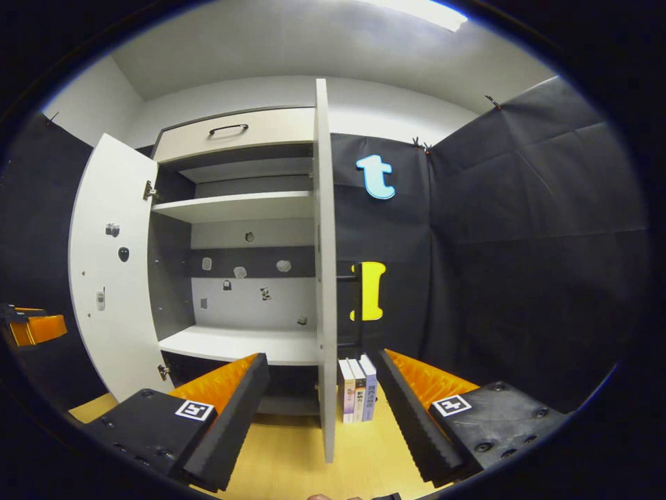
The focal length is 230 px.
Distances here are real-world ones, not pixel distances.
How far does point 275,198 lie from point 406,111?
128.2cm

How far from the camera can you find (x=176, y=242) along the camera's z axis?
24.39 inches

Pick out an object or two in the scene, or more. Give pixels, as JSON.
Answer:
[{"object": "wooden floor", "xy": [290, 464]}]

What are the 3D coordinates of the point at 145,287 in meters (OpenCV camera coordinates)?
(-0.502, 0.113, 0.430)

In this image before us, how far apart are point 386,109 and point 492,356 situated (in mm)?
1611

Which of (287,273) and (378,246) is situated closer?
(287,273)

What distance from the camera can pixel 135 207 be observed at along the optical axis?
39.5 cm

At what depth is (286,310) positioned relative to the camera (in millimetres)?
730

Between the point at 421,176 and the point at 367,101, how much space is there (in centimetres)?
70.4

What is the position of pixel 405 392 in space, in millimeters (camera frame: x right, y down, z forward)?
(38, 81, 86)

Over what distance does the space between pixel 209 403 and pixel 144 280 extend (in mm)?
573

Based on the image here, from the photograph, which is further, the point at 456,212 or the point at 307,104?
the point at 456,212

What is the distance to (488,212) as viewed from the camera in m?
0.717

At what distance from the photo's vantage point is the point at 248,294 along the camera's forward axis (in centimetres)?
72.3

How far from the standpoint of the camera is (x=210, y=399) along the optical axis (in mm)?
74

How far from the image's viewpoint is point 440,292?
0.938 m

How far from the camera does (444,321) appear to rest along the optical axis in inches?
35.05

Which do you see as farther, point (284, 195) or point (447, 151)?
point (447, 151)
